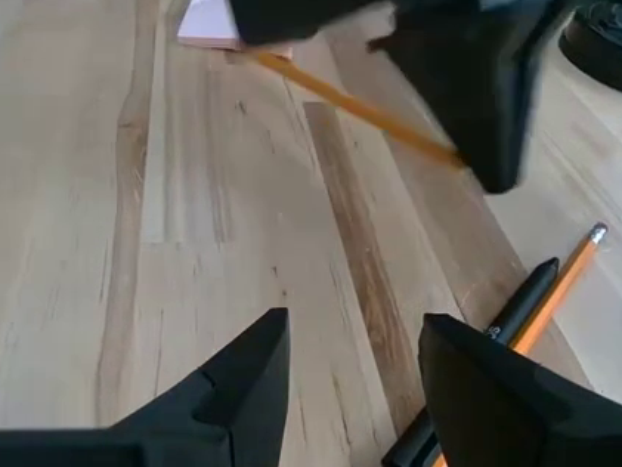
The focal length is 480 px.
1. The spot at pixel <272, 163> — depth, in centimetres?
Roughly 24.8 cm from the viewpoint.
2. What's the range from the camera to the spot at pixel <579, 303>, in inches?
The camera is 8.5 in from the spot at pixel <579, 303>.
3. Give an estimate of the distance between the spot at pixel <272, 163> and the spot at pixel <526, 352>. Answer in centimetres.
~14.8 cm
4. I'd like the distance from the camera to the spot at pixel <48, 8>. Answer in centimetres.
It's about 32.2 cm away.
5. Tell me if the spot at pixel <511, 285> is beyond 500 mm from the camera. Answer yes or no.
no
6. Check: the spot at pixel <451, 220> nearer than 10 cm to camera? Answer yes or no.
no
